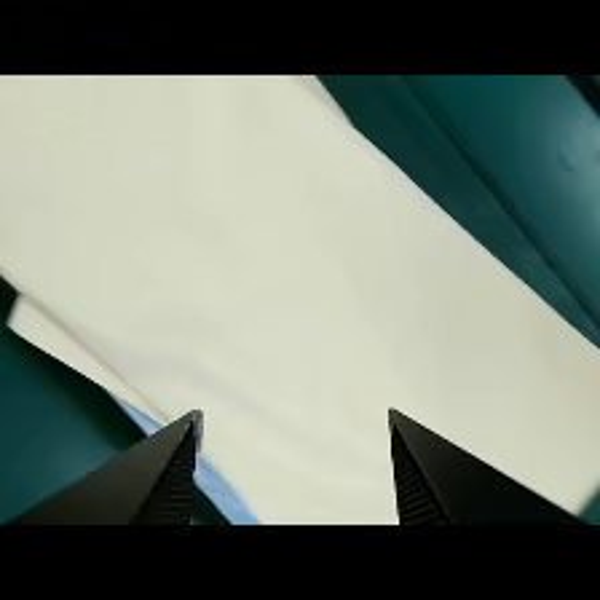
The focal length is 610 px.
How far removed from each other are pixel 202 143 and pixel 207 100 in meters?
0.025

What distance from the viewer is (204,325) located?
14.62 inches

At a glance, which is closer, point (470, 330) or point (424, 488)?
point (424, 488)

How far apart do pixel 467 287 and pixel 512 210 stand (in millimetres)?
56

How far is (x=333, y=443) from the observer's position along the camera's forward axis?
1.224ft

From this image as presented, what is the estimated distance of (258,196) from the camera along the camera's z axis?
0.371 meters

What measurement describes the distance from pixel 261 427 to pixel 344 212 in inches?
5.53

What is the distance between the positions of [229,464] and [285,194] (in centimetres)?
16.9

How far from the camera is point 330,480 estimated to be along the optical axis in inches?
14.57

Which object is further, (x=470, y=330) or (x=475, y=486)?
(x=470, y=330)

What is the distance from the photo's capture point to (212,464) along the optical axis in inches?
14.90

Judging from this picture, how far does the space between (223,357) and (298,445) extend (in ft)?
0.232

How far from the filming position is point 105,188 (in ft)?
1.196

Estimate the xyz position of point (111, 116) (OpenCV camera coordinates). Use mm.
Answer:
(-88, -128, 364)

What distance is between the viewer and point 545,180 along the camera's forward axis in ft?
1.236

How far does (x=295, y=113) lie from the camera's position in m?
0.371

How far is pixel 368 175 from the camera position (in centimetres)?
37.7

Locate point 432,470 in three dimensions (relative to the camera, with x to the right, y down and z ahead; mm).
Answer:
(43, 34, 152)

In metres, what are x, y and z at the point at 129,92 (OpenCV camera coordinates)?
(-0.077, -0.143, 0.364)

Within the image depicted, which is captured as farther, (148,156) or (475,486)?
(148,156)

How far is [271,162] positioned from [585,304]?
207 millimetres
